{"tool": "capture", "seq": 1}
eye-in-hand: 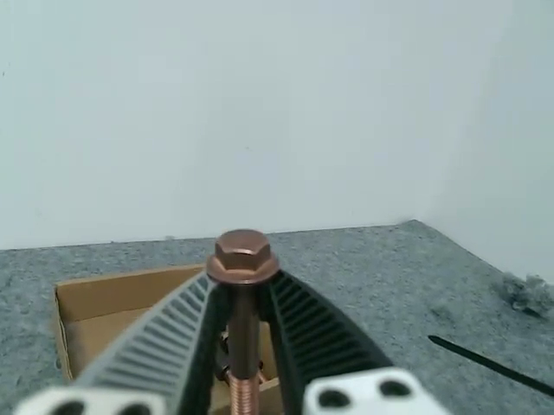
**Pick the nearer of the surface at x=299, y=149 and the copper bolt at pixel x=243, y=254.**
The copper bolt at pixel x=243, y=254 is nearer the lens.

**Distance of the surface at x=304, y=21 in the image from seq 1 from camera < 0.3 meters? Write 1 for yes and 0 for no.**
0

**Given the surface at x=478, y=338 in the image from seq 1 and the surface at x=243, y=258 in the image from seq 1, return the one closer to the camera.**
The surface at x=243, y=258 in the image from seq 1.

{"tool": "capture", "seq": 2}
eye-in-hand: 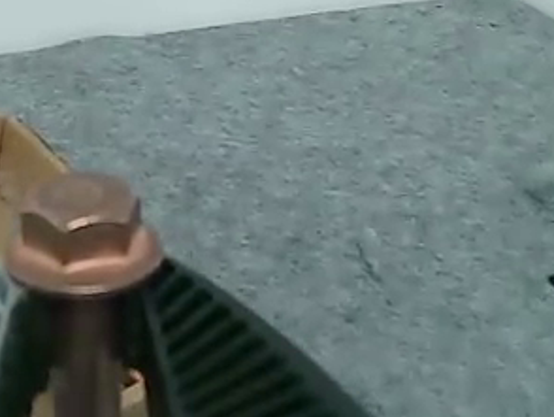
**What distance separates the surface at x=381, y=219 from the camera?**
Approximately 0.490 meters.

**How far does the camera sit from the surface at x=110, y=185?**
Depth: 0.115 meters.

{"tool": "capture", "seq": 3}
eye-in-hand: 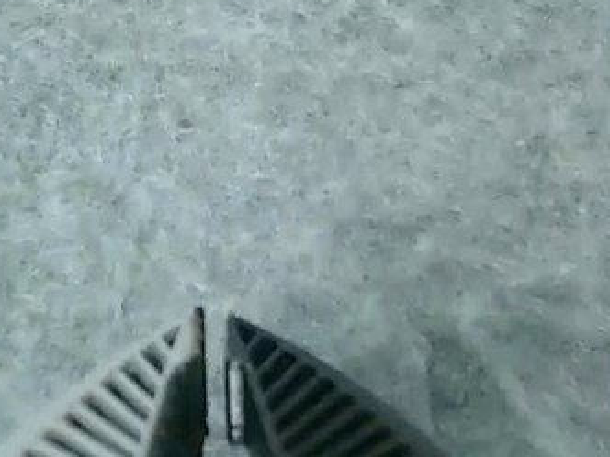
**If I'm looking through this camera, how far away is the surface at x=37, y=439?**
That's 0.099 meters.

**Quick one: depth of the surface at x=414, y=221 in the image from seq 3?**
I'd estimate 0.198 meters.

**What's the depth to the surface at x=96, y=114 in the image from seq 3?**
That's 0.194 meters.

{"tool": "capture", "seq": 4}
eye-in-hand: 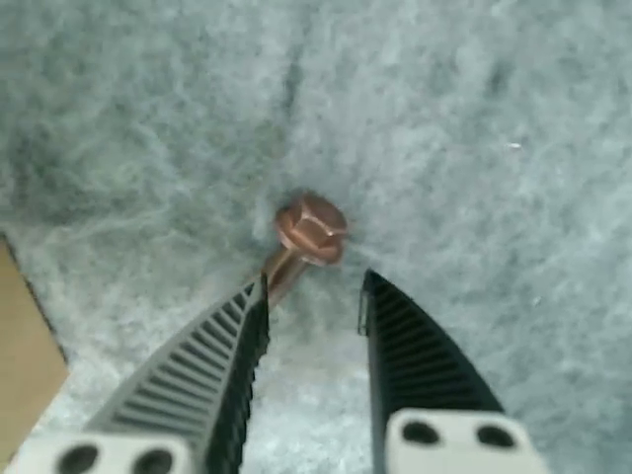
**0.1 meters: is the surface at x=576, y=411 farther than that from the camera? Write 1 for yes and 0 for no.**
1

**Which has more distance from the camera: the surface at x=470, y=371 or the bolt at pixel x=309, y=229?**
That would be the bolt at pixel x=309, y=229.

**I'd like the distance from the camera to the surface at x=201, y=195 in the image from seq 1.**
0.566 meters.

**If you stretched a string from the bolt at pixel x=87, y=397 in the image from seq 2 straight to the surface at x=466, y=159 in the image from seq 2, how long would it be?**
My estimate is 0.456 meters.

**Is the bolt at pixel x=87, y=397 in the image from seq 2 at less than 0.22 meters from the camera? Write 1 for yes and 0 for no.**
1

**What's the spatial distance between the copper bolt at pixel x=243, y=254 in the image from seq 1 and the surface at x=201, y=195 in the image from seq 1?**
Around 0.462 meters.

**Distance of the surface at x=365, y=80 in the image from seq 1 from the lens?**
0.595 meters, roughly.

